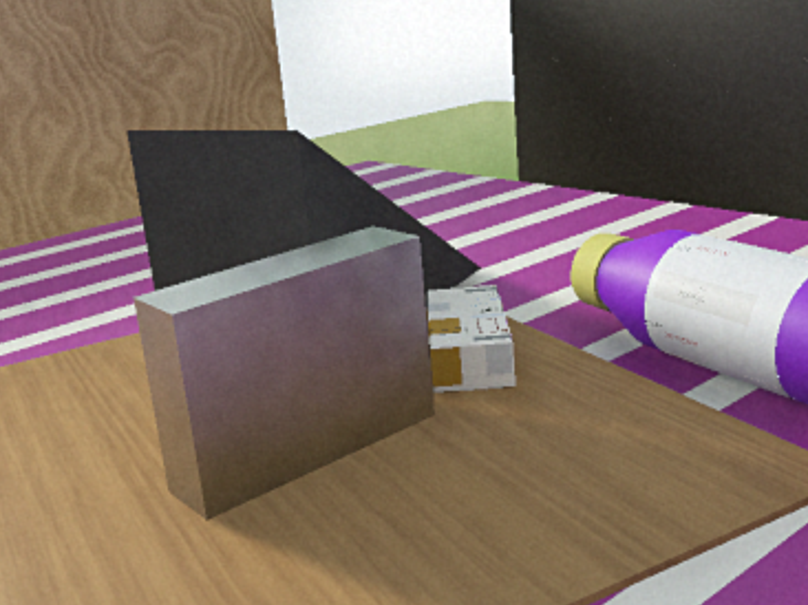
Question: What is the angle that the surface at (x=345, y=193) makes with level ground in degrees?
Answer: 90 degrees.

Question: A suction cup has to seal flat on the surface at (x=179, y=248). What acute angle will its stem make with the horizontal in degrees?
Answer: 0 degrees.

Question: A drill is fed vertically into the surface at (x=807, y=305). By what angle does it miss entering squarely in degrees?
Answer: 46 degrees.

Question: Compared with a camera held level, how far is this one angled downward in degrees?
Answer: 19 degrees.

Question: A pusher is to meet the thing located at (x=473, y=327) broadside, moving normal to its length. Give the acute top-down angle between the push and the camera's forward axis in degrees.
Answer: 90 degrees.

